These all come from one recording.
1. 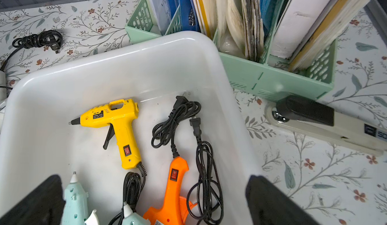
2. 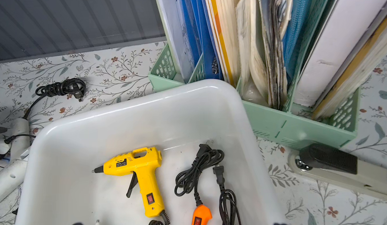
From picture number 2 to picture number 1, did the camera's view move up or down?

down

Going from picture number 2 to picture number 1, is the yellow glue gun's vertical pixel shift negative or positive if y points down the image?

negative

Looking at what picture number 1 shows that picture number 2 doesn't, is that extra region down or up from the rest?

down

